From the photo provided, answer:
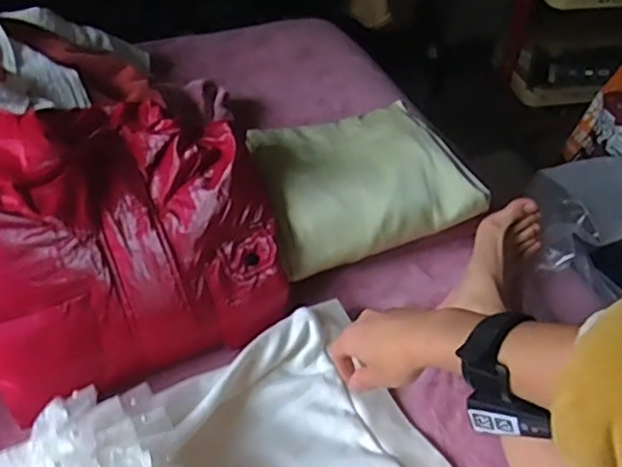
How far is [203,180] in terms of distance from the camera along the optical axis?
728 millimetres

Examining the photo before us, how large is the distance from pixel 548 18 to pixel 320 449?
1421 millimetres

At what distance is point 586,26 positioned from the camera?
1618mm

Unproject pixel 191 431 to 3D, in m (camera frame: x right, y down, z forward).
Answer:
(-0.112, 0.186, 0.600)

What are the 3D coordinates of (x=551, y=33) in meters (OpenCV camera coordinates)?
(0.638, -0.531, 1.667)

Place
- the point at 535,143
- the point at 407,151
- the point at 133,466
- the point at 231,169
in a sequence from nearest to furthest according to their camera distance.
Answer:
1. the point at 133,466
2. the point at 231,169
3. the point at 407,151
4. the point at 535,143

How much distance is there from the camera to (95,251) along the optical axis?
65.4 cm

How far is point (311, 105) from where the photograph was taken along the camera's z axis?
108.8 centimetres

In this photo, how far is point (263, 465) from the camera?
0.629 m

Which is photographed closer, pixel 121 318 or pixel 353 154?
pixel 121 318

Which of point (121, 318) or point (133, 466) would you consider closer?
point (133, 466)

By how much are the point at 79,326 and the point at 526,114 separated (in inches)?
62.40

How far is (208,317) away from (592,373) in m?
0.446

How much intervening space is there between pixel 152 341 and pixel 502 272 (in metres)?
0.413

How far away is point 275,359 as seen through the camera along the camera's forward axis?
2.288 feet

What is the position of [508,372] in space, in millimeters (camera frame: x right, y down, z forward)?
(128, 90, 404)

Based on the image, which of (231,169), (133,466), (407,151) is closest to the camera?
(133,466)

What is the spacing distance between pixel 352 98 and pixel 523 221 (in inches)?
15.65

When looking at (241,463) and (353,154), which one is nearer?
(241,463)

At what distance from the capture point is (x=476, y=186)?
80.9 centimetres

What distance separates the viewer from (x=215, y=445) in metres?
0.610

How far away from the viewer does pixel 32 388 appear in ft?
2.044

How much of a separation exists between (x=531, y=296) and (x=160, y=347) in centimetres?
45.4
